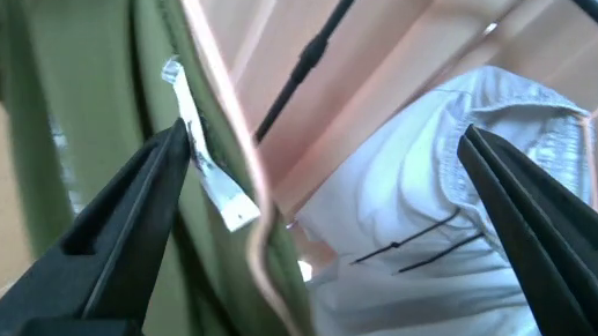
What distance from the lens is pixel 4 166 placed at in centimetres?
104.8

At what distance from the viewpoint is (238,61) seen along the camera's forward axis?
3.332ft

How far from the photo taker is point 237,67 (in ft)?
3.316

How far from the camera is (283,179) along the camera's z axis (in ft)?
3.666

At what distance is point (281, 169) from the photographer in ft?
3.551
